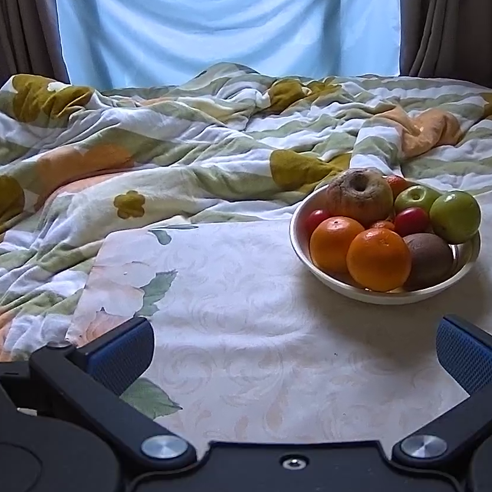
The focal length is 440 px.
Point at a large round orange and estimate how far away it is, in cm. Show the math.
Position in the image: (377, 256)
Edges: (347, 255), (411, 263)
Size in pixels = √((411 - 347)² + (263 - 255)²) = 64 px
Real size ≈ 5.8 cm
Distance from the camera = focal length × real size / size in pixels = 440 × 5.8 / 64 = 39.9 cm
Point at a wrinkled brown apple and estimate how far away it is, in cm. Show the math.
Position in the image: (361, 195)
Edges: (327, 197), (392, 197)
Size in pixels = 392 - 327 = 65 px
Real size ≈ 6.9 cm
Distance from the camera = focal length × real size / size in pixels = 440 × 6.9 / 65 = 46.7 cm
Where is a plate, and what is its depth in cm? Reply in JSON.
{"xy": [466, 254], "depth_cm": 43.0}
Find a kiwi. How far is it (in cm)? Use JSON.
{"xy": [433, 259], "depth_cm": 40.2}
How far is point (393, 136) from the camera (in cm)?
96.9
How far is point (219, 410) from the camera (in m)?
0.328
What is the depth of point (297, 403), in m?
0.332
